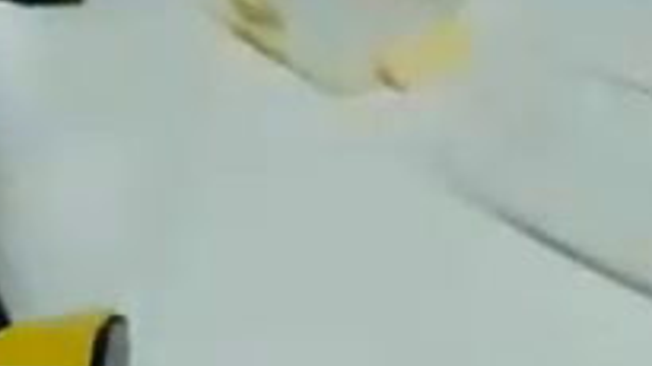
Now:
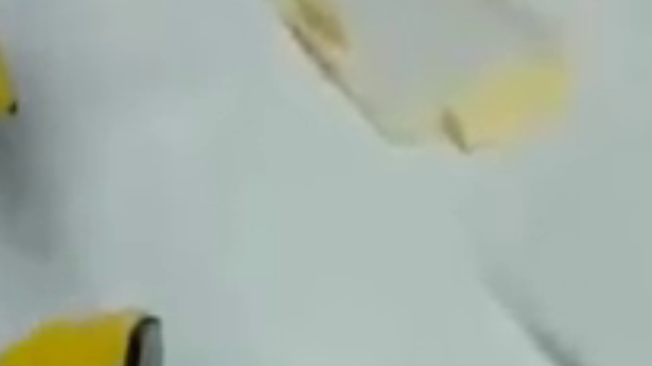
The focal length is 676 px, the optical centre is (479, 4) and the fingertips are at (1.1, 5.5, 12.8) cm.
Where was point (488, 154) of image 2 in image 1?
[421, 92]
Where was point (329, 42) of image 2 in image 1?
[269, 32]
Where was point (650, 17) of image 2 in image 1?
out of view
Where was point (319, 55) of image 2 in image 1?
[260, 44]
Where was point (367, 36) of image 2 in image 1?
[301, 22]
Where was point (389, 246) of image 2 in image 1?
[353, 171]
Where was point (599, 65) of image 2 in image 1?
[504, 15]
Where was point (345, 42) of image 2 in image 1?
[283, 29]
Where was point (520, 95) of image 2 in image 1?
[440, 48]
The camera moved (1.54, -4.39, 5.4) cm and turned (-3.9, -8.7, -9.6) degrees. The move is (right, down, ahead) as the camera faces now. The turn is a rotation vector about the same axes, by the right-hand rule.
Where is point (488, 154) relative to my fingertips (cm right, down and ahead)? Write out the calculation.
Match in image 1: (421, 92)
Lens distortion: small
With the camera's turn undone = (421, 92) rotated by (3.9, 8.7, 9.6) degrees = (514, 43)
Parallax in y = 43 − 154 = -111 px
Pixels from centre = 43 − 4 = 39 px
Depth = (focal length × move down − pixels from centre × move ahead) / parallax = (676 × (-4.39) − 39 × 5.4) / (-111) = (-2967.64 − 210.6) / (-111) = -3178.24 / (-111) = 28.6 cm
Right of the camera ≈ 0.4 cm
Down from the camera ≈ 6.5 cm
From the fingertips = (right, down, depth) − fingertips = (0.4, 6.5, 28.6) − (1.1, 5.5, 12.8) = (-0.7, 1.0, 15.8) cm
Would the fingertips close on that exact spot? no
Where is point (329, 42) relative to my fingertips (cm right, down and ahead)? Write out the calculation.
Match in image 1: (269, 32)
Lens distortion: small
With the camera's turn undone = (269, 32) rotated by (3.9, 8.7, 9.6) degrees = (379, -40)
Parallax in y = -40 − 42 = -82 px
Pixels from centre = -40 − 4 = -44 px
Depth = (focal length × move down − pixels from centre × move ahead) / parallax = (676 × (-4.39) − (-44) × 5.4) / (-82) = (-2967.64 − (-237.6)) / (-82) = -2730.04 / (-82) = 33.3 cm
Right of the camera = (x − centre x) × depth / focal length = (329 − 479) × 33.3 / 676 = -7.4 cm
Down from the camera = (y − centre y) × depth / focal length = (42 − 4) × 33.3 / 676 = 1.9 cm
From the fingertips = (right, down, depth) − fingertips = (-7.4, 1.9, 33.3) − (1.1, 5.5, 12.8) = (-8.5, -3.6, 20.5) cm
Would the fingertips close on that exact spot? no
